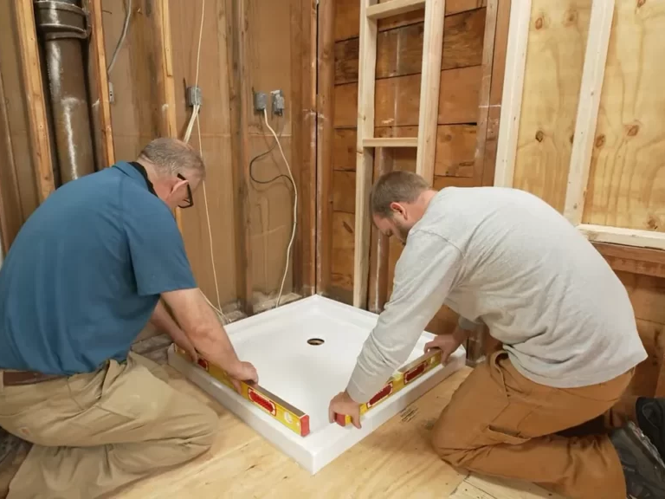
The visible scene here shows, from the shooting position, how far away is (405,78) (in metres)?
2.39

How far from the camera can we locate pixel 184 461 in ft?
4.96

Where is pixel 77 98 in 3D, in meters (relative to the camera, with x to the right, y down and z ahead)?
(-1.07, -0.63, 1.78)

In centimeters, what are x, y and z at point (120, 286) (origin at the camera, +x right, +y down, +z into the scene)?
(-67, 12, 135)

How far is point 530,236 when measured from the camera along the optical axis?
1.32 meters

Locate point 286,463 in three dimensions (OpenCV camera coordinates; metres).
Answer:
(-0.17, 0.75, 1.54)

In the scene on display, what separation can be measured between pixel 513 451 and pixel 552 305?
0.54 metres

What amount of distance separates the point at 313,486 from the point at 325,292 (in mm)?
1650

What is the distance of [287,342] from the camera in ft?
7.68

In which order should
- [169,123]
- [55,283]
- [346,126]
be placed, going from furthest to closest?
[346,126] → [169,123] → [55,283]

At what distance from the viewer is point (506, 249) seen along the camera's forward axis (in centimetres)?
132

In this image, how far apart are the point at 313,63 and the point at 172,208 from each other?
1.42 meters

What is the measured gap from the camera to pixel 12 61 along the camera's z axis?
5.60 ft

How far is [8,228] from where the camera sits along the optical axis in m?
1.77

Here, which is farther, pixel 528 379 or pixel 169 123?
pixel 169 123

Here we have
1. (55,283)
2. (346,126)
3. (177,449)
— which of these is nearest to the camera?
(55,283)

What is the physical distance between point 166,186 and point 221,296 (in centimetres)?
124

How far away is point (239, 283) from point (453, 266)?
1674 millimetres

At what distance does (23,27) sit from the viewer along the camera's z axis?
5.15 feet

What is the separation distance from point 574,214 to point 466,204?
0.79m

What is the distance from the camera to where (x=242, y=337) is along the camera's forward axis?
2340 millimetres

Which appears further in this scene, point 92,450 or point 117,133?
point 117,133
